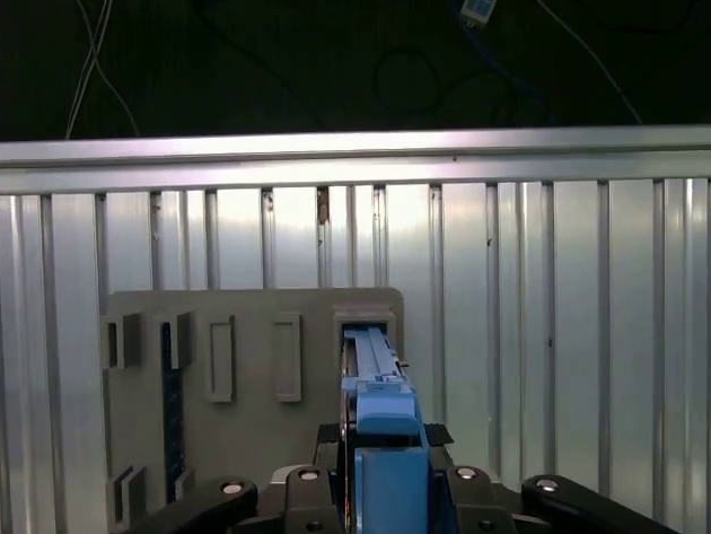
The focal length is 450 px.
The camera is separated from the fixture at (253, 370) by 310 mm.
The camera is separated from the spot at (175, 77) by 1156 mm.
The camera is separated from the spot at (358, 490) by 122 mm.
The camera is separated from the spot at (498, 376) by 323 mm.
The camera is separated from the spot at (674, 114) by 1170 mm.
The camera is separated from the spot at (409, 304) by 320 mm.
